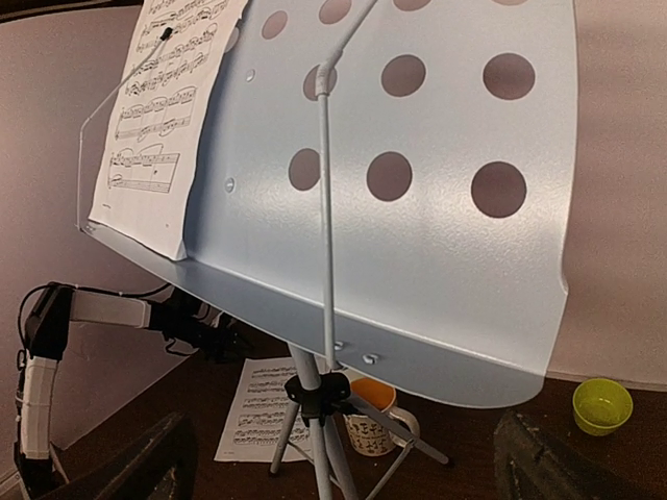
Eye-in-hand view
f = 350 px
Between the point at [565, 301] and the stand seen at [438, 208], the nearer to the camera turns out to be the point at [565, 301].
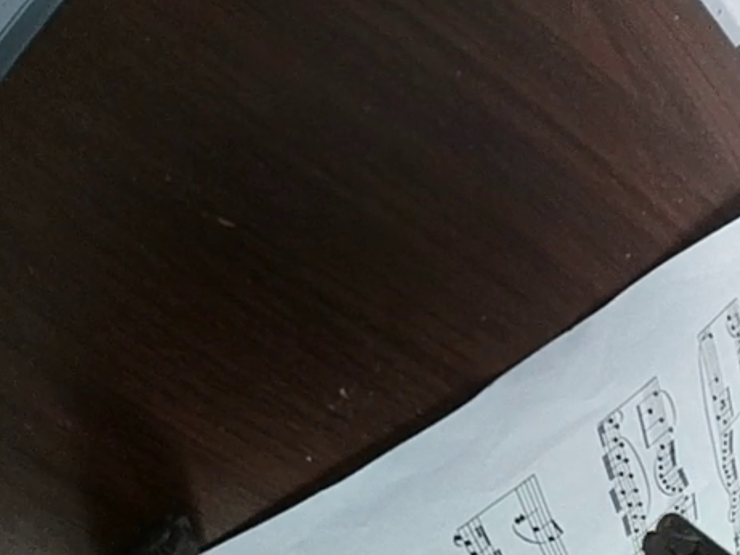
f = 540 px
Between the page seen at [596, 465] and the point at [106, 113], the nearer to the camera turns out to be the point at [106, 113].
